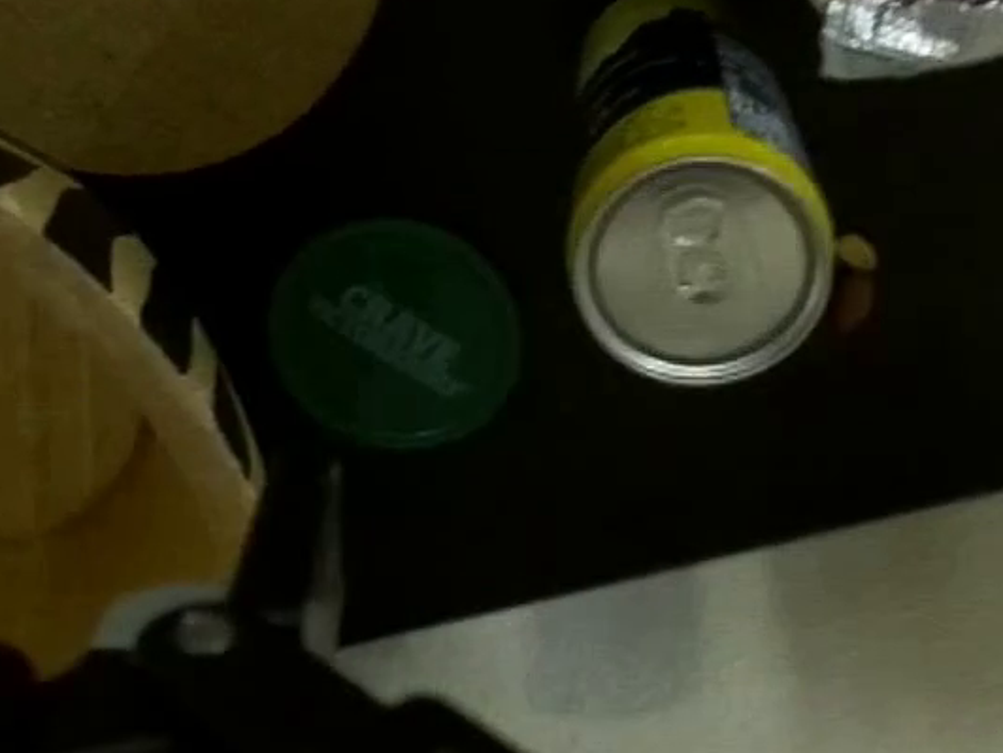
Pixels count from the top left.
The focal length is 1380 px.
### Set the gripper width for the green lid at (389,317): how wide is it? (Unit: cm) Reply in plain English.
The green lid at (389,317) measures 8.5 cm across.

